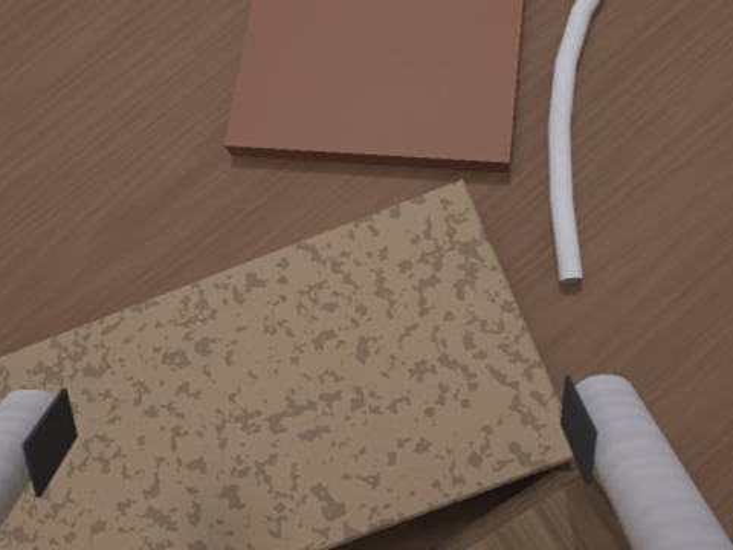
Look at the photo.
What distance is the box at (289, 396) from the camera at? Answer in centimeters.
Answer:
17.1 cm
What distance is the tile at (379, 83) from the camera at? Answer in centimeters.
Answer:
20.9 cm
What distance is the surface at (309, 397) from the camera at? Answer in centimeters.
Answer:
17.0 cm
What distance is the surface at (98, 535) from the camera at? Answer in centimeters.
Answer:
16.8 cm
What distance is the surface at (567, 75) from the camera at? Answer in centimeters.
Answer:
20.2 cm
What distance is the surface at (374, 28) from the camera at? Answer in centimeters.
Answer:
21.4 cm
